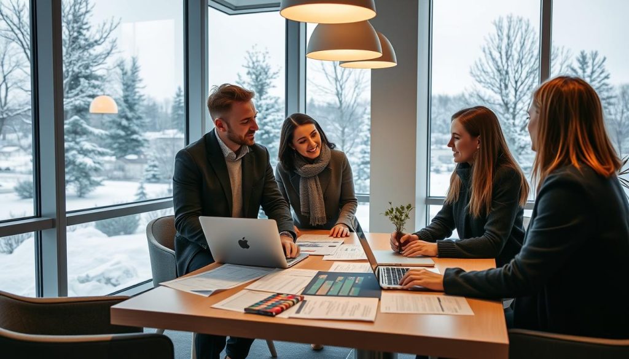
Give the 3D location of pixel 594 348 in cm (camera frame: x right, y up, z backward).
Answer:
(71, -43, -138)

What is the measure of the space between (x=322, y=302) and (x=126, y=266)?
2.97 m

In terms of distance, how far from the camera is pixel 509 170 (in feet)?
7.52

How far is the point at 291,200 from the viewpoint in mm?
3256

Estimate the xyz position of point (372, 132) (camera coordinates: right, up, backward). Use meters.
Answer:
(0.50, 0.41, -4.69)

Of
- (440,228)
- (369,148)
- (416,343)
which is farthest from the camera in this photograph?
(369,148)

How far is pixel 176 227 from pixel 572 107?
5.77 ft

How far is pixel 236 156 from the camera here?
9.01ft

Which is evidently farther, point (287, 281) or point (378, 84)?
point (378, 84)

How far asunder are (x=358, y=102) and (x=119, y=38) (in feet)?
7.10

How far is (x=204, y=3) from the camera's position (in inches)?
186

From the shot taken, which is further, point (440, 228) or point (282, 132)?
point (282, 132)

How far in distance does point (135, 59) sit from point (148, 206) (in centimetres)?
114

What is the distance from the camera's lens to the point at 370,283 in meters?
1.81

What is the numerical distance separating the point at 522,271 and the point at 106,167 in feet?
10.5

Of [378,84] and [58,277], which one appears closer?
[58,277]

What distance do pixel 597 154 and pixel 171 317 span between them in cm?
130

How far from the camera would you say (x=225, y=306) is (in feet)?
5.15

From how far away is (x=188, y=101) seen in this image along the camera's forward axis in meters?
4.84

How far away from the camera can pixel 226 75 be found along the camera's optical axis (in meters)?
5.25

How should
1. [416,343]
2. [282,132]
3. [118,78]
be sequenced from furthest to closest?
[118,78] → [282,132] → [416,343]

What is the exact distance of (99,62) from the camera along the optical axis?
382 centimetres

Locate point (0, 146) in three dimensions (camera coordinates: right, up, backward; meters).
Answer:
(-1.79, 0.19, -3.12)
